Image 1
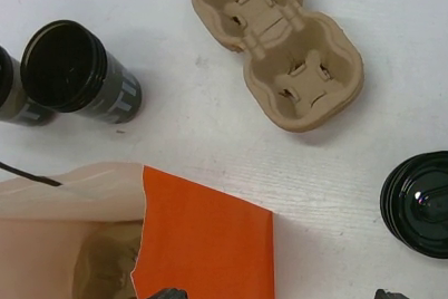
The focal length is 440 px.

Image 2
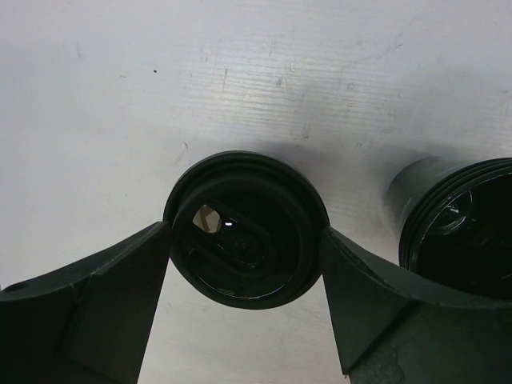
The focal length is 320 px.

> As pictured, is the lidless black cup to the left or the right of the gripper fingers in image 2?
Right
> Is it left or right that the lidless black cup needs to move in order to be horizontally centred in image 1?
Right
